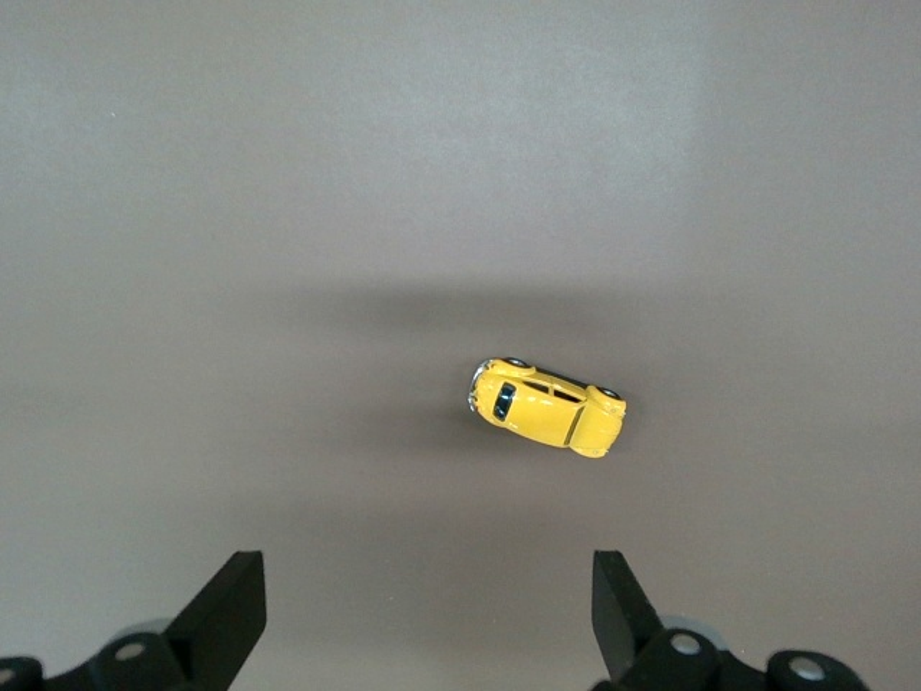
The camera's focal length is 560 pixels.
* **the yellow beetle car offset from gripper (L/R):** 6.7 centimeters to the right
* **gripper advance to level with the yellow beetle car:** 20.4 centimeters
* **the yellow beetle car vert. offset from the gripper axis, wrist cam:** 0.6 centimeters up
